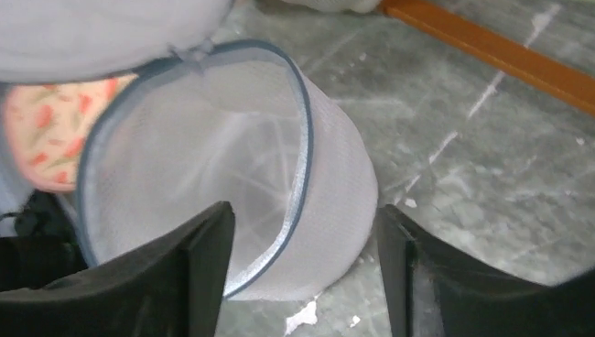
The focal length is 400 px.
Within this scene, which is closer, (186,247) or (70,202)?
(186,247)

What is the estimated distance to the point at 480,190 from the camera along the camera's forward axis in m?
0.280

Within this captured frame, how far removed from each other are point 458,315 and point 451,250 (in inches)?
1.30

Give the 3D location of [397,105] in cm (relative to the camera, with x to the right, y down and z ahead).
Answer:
(8.1, -5.0, 31.5)

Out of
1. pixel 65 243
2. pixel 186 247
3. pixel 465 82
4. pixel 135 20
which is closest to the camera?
pixel 186 247

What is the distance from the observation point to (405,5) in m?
0.300

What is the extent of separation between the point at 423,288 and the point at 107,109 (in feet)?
0.751

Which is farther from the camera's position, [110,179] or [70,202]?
[70,202]

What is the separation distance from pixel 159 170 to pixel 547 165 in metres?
0.265

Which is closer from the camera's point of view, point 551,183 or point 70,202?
point 551,183

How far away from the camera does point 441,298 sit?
71 mm

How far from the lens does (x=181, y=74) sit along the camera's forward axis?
0.252 meters

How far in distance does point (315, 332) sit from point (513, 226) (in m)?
0.174

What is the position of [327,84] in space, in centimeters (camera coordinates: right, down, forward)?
(2.6, -7.3, 34.6)

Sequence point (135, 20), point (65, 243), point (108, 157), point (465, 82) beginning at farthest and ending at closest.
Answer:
point (65, 243) → point (465, 82) → point (108, 157) → point (135, 20)

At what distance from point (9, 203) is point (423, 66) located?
52.9 cm

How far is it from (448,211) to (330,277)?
100 millimetres

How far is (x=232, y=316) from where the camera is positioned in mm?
360

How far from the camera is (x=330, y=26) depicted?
13.80 inches

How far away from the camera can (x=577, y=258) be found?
249 millimetres

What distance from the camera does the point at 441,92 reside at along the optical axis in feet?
0.986

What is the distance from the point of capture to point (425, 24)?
290mm

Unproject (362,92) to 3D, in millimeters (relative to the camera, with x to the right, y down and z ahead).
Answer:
(54, -63, 330)
